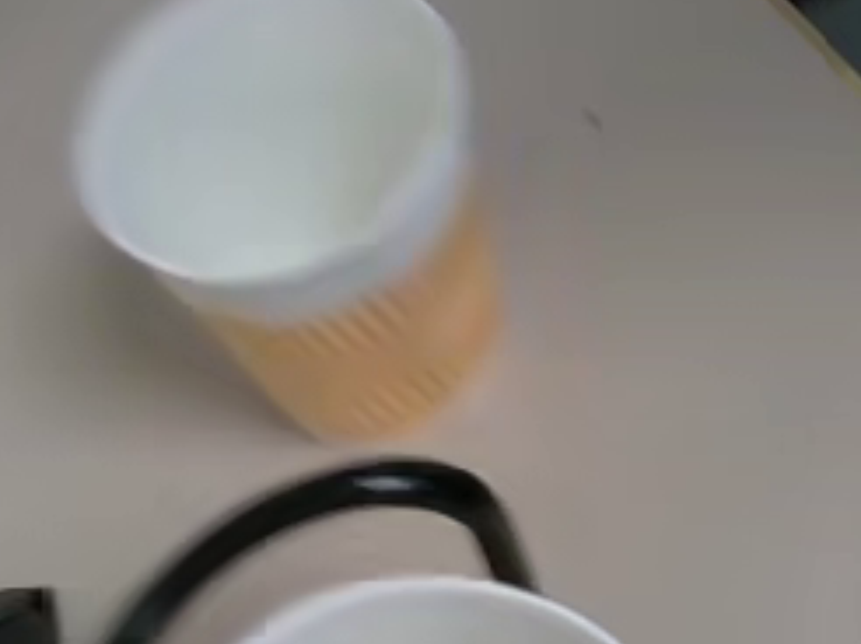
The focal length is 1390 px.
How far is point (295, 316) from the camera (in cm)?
25.5
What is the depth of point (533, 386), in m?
0.303
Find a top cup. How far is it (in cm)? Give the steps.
Location: (274, 138)
Endpoints: (155, 10), (490, 338)
Size in pixels = √((490 - 155)² + (338 - 10)²) = 469 px
Actual size ≈ 9.5 cm
Distance from the camera = focal length · actual size / size in pixels = 1390 · 9.5 / 469 = 28.2 cm
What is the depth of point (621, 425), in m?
0.295
